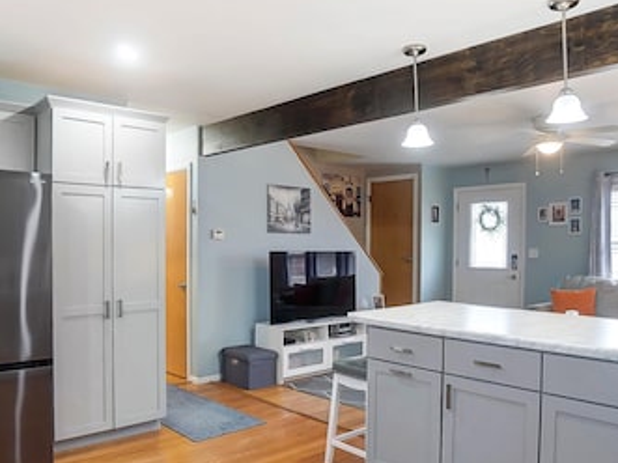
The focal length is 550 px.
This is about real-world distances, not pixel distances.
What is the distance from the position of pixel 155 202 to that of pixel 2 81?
127cm

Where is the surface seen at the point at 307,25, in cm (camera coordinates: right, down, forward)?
(-1, -102, 278)

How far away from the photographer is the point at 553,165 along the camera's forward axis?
6.79 m

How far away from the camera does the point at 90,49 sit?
10.00 feet

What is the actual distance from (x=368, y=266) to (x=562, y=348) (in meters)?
4.38

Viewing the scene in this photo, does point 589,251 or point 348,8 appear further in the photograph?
point 589,251

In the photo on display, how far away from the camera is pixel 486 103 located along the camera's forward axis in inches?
171

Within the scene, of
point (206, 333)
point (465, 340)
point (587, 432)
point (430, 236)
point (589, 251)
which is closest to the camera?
point (587, 432)

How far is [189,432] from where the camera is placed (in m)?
3.70

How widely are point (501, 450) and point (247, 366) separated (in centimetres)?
287

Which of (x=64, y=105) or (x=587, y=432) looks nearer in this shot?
(x=587, y=432)

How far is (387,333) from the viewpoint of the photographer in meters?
2.77

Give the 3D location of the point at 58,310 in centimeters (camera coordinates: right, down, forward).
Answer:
(-149, 47, 322)

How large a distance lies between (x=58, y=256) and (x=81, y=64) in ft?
3.79

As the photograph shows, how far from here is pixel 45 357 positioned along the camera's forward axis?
2.99 m

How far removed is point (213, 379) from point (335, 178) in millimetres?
3525

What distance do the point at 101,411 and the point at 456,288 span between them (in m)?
5.46

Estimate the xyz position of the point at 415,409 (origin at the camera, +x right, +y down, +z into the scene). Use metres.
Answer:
(0.51, 0.86, 2.63)

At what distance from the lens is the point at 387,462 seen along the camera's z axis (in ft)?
9.03

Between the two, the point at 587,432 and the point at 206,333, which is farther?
the point at 206,333

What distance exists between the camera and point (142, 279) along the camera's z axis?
360 cm

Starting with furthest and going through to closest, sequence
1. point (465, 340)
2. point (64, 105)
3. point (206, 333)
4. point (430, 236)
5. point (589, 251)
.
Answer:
point (430, 236) → point (589, 251) → point (206, 333) → point (64, 105) → point (465, 340)

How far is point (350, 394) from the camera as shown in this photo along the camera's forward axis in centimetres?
458
